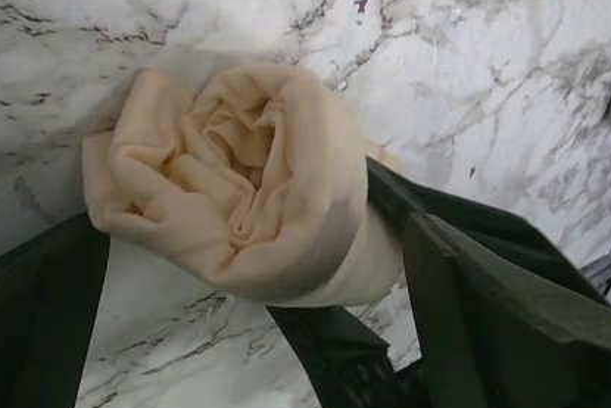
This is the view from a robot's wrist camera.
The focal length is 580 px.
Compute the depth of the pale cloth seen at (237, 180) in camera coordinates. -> 14.0 cm
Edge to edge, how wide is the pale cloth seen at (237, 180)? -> 6.7 cm
